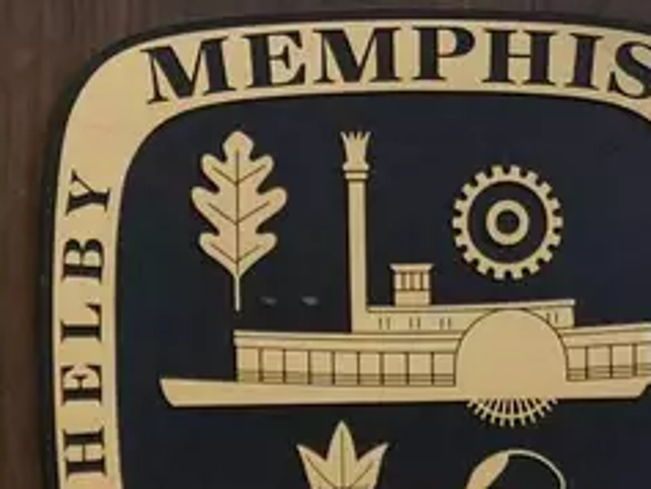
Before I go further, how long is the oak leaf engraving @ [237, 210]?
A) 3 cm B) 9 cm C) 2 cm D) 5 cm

B)

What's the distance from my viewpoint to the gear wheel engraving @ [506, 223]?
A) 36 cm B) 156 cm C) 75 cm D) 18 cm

B)

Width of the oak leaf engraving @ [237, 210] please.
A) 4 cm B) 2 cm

A)

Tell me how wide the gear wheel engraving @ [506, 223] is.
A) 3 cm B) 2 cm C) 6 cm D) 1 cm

C)

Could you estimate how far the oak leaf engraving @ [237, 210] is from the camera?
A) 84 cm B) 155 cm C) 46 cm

B)

